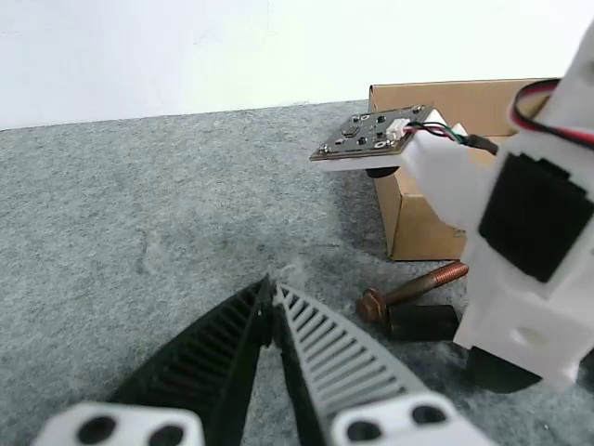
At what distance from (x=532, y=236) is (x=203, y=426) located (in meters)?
0.107

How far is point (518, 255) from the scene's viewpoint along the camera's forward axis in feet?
0.441

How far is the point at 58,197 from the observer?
335 millimetres

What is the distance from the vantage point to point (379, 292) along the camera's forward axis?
0.802 feet

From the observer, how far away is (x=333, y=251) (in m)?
0.272

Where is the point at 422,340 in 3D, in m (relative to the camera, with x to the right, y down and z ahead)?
(0.064, 0.061, 0.216)

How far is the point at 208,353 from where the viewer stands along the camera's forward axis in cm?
9.6

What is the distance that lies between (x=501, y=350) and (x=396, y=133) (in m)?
0.099

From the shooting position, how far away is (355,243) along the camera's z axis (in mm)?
277

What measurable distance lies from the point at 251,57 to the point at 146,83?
0.350 feet

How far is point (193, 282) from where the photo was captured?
0.259 metres

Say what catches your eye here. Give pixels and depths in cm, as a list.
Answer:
- cardboard box [422,234]: 24.5 cm

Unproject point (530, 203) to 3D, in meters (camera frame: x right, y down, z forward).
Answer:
(0.070, -0.006, 0.126)

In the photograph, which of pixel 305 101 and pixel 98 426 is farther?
pixel 305 101

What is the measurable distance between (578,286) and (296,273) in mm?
158

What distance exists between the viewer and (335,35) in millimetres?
395

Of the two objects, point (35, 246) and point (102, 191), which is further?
point (102, 191)

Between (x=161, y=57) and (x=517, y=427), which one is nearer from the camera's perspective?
(x=517, y=427)
